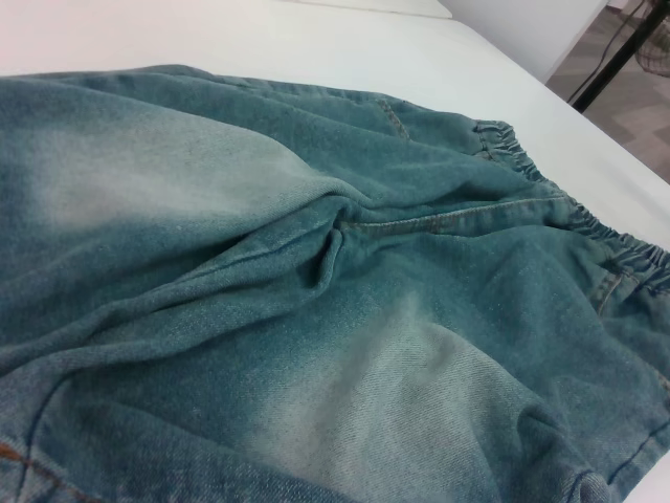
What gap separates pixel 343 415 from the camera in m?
0.264

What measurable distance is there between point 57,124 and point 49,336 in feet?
0.435

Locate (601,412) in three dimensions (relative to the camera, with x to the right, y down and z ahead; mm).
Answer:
(141, 81, 333)

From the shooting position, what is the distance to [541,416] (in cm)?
30.4

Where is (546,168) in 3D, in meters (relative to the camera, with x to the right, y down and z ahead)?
(0.207, -0.082, 0.606)

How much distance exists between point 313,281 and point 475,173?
0.177 metres

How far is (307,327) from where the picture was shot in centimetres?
28.9

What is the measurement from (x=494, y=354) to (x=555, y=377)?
1.39 inches

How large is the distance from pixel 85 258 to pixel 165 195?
0.061 m

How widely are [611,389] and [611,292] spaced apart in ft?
0.326

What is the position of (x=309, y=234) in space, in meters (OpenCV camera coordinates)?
(-0.009, -0.010, 0.312)

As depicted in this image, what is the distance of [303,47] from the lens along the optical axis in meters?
0.537

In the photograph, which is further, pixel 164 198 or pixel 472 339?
pixel 472 339

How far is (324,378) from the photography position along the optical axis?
274 mm

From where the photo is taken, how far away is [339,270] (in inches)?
12.79

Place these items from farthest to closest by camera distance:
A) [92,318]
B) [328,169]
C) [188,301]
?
[328,169], [188,301], [92,318]

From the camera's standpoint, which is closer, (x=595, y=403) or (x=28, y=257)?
(x=28, y=257)

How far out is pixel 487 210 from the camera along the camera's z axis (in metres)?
0.415

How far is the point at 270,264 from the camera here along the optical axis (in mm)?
284

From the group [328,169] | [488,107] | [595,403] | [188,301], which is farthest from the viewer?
[488,107]

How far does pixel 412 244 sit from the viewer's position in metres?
0.379

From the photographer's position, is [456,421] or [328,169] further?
[328,169]

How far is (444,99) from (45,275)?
18.20 inches
